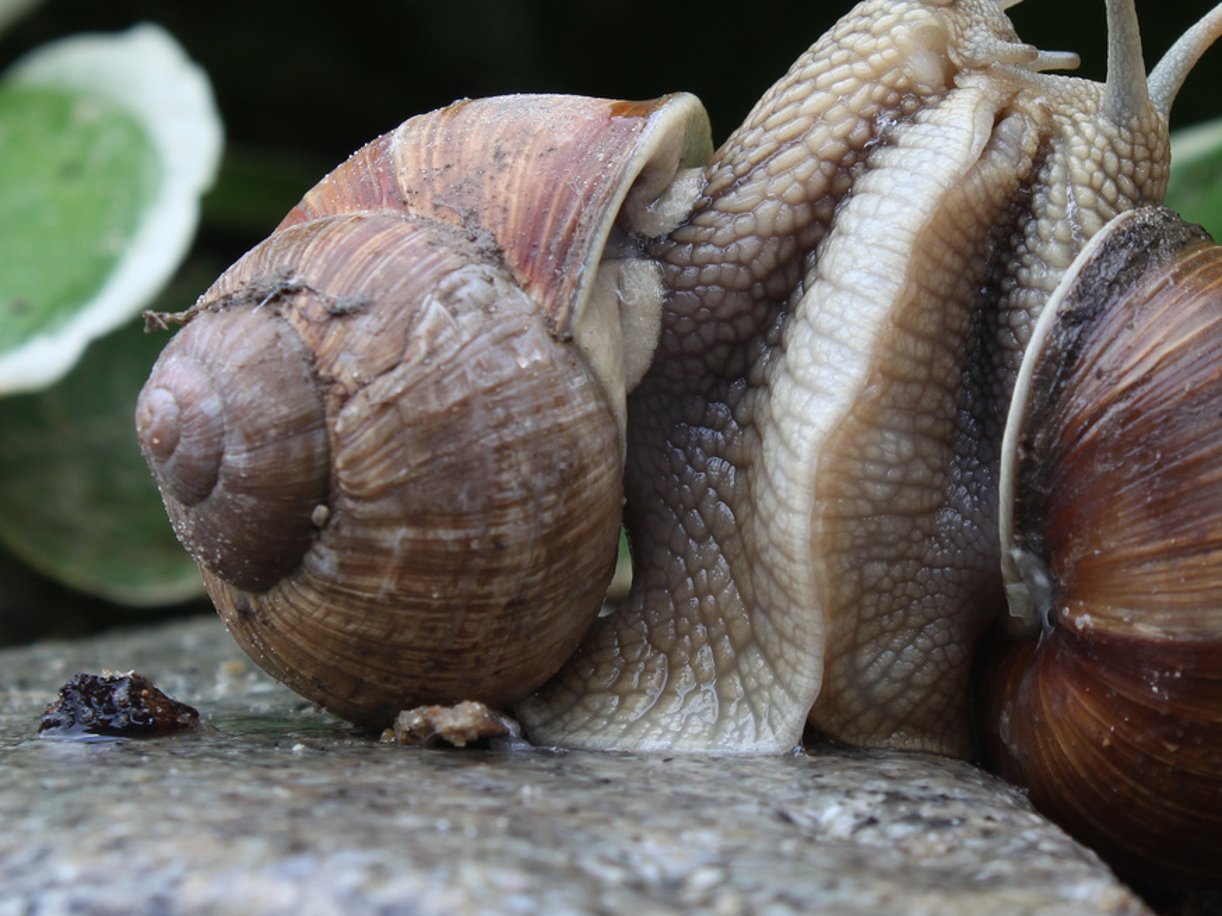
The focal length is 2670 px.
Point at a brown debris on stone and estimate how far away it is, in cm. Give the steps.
Position in the image: (115, 709)
Edge pixels: (46, 709), (199, 713)
Size in the image = sqrt((199 - 46)^2 + (713 - 709)^2) = 153 px
True size: about 1.0 cm
Depth = focal length * true size / size in the image = 2670 * 1.0 / 153 = 17.5 cm
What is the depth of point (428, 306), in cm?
17.0
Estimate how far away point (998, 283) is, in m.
0.190
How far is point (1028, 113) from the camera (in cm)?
19.2
